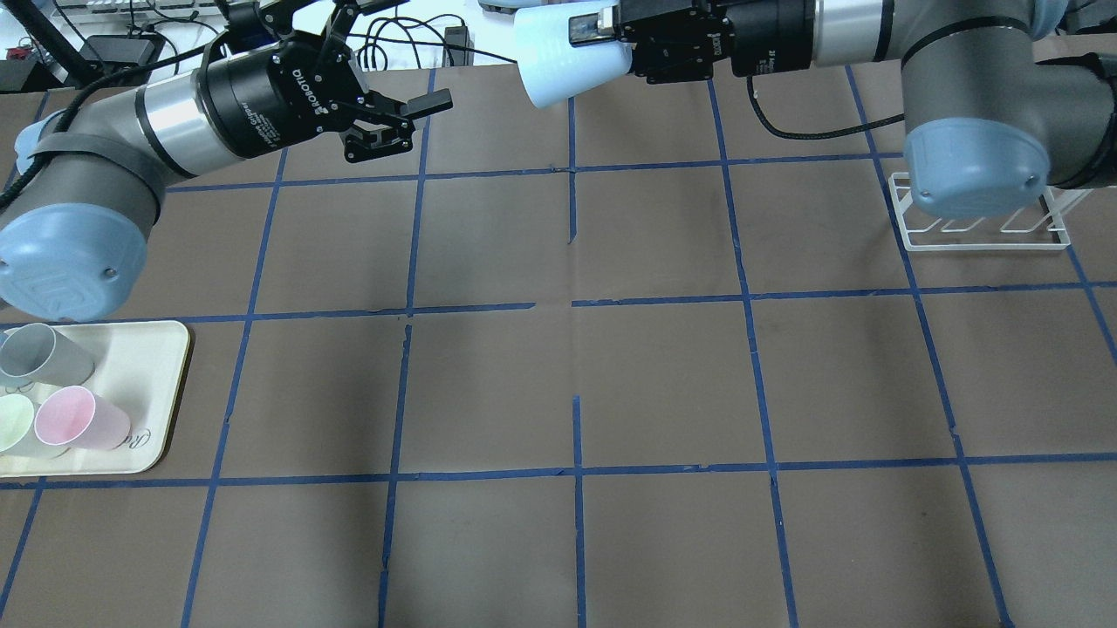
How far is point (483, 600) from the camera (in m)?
0.73
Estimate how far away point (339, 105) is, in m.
0.48
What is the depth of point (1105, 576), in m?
0.71
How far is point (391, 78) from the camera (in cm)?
109.0
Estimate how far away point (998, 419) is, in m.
0.79
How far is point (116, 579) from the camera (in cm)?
76.6
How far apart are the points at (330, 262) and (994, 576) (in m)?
0.97
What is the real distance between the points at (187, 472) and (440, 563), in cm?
37.0
